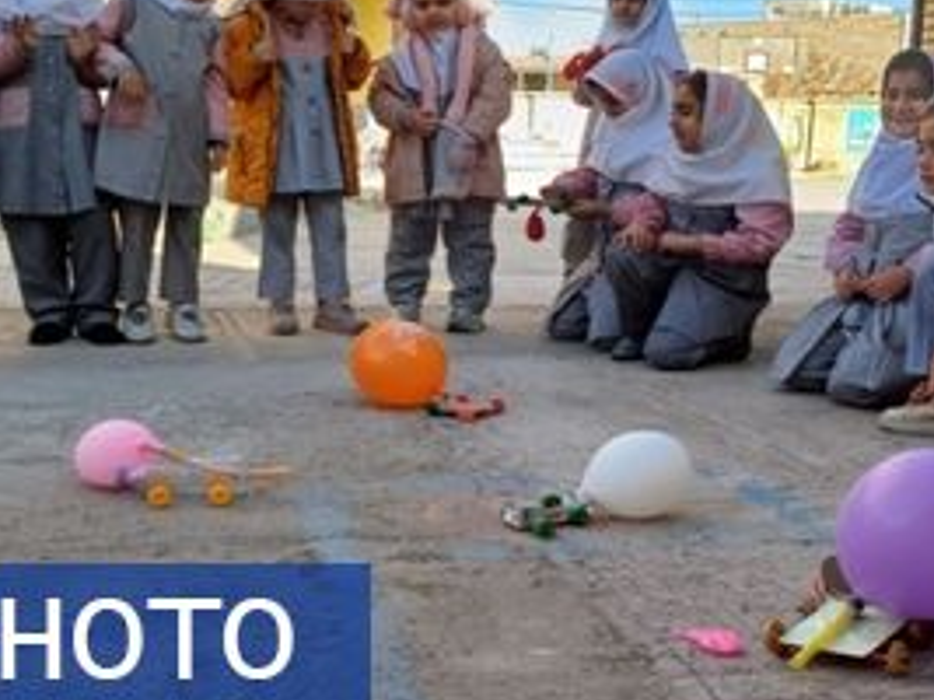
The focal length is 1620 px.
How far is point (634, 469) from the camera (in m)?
3.754
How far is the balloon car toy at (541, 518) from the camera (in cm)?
371.7
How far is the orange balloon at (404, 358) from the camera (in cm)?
509.8
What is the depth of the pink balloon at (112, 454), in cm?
397.7
